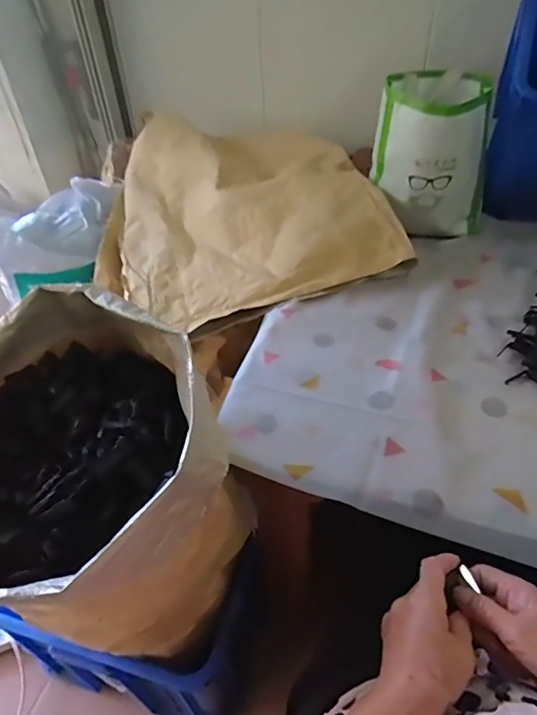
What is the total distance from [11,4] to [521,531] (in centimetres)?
150.8

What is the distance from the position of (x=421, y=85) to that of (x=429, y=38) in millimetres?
302

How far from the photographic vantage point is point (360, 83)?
118.0cm

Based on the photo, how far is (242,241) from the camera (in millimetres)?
879

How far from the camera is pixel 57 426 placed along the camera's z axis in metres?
0.551

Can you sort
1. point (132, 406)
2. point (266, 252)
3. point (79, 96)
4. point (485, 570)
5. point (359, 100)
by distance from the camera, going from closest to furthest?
point (485, 570)
point (132, 406)
point (266, 252)
point (359, 100)
point (79, 96)

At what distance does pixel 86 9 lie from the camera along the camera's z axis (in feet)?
3.761

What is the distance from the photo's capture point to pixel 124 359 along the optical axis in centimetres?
65.5

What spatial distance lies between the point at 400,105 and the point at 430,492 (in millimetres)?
594

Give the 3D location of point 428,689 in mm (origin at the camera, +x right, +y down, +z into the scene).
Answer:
(116, 241, 350)

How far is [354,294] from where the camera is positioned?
2.542ft

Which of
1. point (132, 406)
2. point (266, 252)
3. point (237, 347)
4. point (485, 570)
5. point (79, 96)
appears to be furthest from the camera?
point (79, 96)

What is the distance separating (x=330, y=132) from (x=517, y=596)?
1255 millimetres

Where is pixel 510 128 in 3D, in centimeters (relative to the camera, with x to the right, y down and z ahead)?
(42.2, -39.8, 84.0)

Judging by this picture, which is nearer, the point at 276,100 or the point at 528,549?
the point at 528,549

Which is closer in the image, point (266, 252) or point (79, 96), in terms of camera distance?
point (266, 252)

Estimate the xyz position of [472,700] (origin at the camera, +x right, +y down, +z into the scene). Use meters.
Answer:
(0.160, 0.269, 0.379)

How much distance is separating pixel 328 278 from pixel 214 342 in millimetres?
330

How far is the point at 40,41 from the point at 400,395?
1.347 meters

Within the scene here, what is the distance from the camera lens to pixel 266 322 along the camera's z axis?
746 millimetres

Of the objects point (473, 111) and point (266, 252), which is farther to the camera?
point (266, 252)

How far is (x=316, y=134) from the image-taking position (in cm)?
136.4

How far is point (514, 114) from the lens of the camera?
785mm
